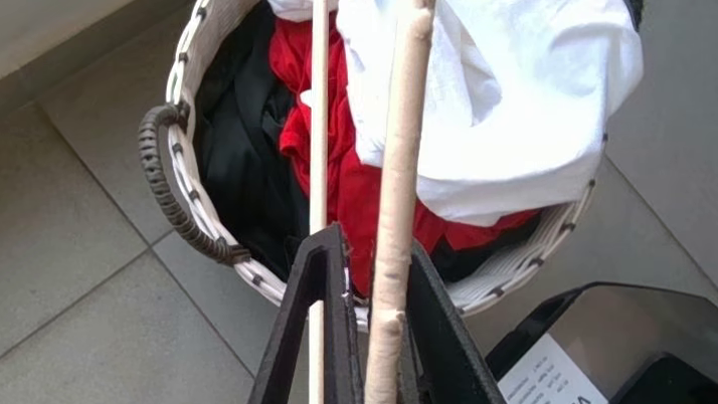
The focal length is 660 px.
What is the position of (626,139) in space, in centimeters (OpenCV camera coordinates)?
(39.0, -8.9, 101.7)

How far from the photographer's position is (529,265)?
53.6 centimetres

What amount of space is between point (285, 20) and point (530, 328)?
0.367 meters

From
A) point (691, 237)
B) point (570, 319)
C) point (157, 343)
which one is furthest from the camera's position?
point (691, 237)

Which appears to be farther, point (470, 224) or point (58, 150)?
point (58, 150)

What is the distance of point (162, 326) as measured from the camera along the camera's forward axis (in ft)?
2.496

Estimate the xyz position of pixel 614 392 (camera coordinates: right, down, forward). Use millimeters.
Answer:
(237, 178, 618)

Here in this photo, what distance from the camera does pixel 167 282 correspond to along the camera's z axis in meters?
0.776

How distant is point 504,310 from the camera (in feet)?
2.901

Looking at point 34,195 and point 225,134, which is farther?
point 34,195

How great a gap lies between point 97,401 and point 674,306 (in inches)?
24.75

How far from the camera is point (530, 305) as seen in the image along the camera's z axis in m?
0.892

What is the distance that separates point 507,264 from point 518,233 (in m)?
0.032

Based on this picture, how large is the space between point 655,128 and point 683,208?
12.7 centimetres

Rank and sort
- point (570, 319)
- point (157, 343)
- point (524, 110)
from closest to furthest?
point (524, 110), point (570, 319), point (157, 343)

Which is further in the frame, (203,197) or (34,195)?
(34,195)

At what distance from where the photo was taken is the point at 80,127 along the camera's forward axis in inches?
31.20

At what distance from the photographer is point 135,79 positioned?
2.723ft

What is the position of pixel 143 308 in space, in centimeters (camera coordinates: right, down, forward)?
(-26.0, 12.7, 76.0)

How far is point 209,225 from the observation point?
47.9cm

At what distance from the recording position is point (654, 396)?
2.069 ft

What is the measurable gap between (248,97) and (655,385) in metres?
0.462

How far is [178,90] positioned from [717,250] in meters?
0.855
